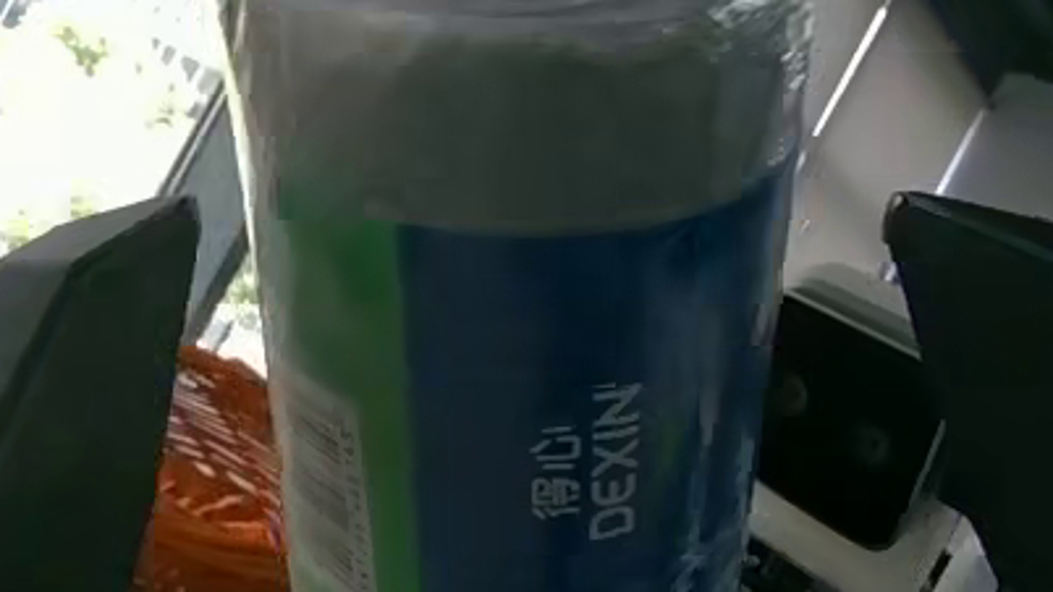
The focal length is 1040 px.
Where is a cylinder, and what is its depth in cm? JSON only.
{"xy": [519, 98], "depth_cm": 8.0}
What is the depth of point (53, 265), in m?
0.08
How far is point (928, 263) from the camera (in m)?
0.09
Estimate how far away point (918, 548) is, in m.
0.19
